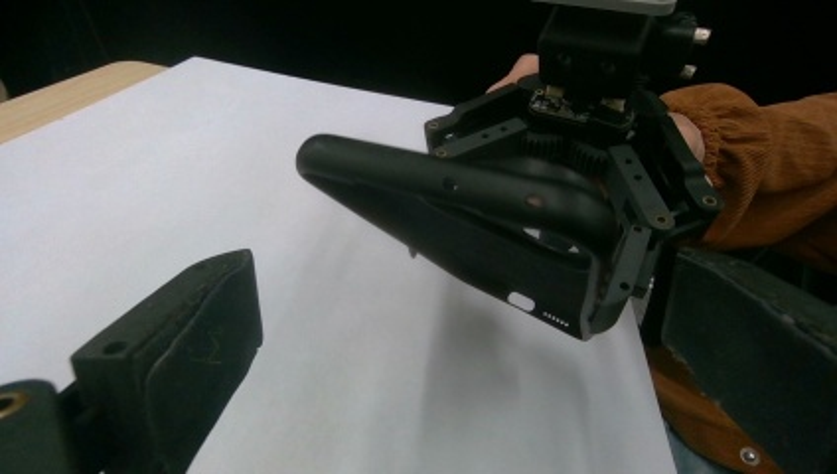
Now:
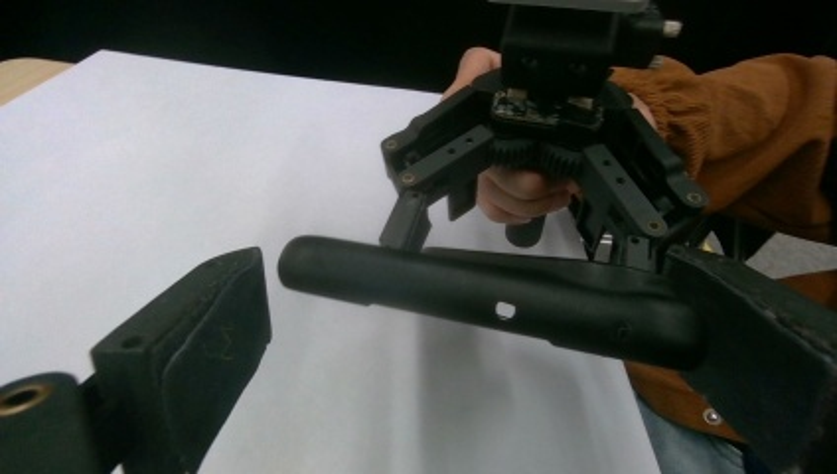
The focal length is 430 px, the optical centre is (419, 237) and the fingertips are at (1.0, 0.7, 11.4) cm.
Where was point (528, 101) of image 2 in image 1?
[563, 99]
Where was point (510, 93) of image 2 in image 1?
[548, 91]
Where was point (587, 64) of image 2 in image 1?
[616, 64]
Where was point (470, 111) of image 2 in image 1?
[511, 106]
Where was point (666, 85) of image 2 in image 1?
[722, 112]
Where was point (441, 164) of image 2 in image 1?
[473, 146]
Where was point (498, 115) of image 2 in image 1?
[533, 109]
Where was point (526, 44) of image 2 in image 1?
[561, 41]
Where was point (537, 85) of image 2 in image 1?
[572, 83]
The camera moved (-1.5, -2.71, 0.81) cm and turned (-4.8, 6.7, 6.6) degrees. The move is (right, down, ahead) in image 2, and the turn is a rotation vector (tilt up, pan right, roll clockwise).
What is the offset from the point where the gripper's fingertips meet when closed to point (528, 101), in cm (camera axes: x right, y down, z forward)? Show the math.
Match in image 1: (563, 99)
Lens distortion: small
Without the rotation = (563, 99) rotated by (4.8, -6.7, -6.6) degrees = (494, 50)
Parallax in y = 50 - 101 = -51 px
Pixels from centre = 50 - 237 = -187 px
Depth = (focal length × move down - pixels from centre × move ahead) / parallax = (430 × (-2.71) - (-187) × 0.81) / (-51) = (-1165.3 - (-151.47)) / (-51) = -1013.83 / (-51) = 19.9 cm
Right of the camera = (x - centre x) × depth / focal length = (528 - 419) × 19.9 / 430 = 5.0 cm
Down from the camera = (y - centre y) × depth / focal length = (101 - 237) × 19.9 / 430 = -6.3 cm
From the fingertips = (right, down, depth) - fingertips = (5.0, -6.3, 19.9) - (1.0, 0.7, 11.4) = (4.0, -7.0, 8.5) cm
Between the fingers? no
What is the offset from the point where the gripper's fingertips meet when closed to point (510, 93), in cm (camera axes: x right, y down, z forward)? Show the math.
Match in image 1: (548, 91)
Lens distortion: small
Without the rotation = (548, 91) rotated by (4.8, -6.7, -6.6) degrees = (479, 43)
Parallax in y = 43 - 93 = -50 px
Pixels from centre = 43 - 237 = -194 px
Depth = (focal length × move down - pixels from centre × move ahead) / parallax = (430 × (-2.71) - (-194) × 0.81) / (-50) = (-1165.3 - (-157.14)) / (-50) = -1008.16 / (-50) = 20.2 cm
Right of the camera = (x - centre x) × depth / focal length = (510 - 419) × 20.2 / 430 = 4.3 cm
Down from the camera = (y - centre y) × depth / focal length = (93 - 237) × 20.2 / 430 = -6.8 cm
From the fingertips = (right, down, depth) - fingertips = (4.3, -6.8, 20.2) - (1.0, 0.7, 11.4) = (3.3, -7.5, 8.8) cm
Between the fingers? no
